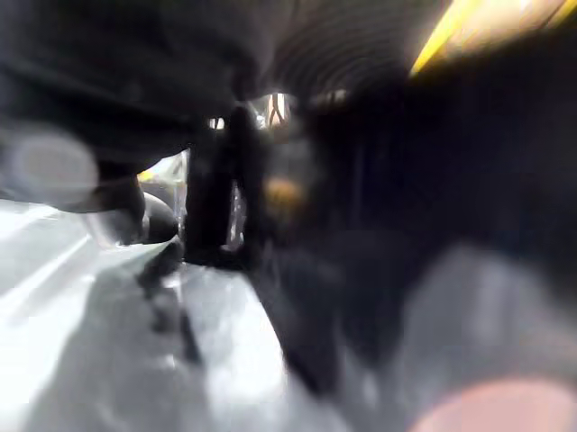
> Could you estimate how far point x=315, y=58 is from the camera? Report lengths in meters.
0.080 m.
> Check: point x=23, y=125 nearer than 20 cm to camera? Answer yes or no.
Yes.
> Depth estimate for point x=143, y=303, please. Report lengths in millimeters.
146 mm.
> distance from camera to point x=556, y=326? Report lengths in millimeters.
117 mm.
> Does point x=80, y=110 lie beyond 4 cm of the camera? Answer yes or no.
Yes.
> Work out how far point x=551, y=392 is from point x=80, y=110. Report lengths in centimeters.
19.9 cm.
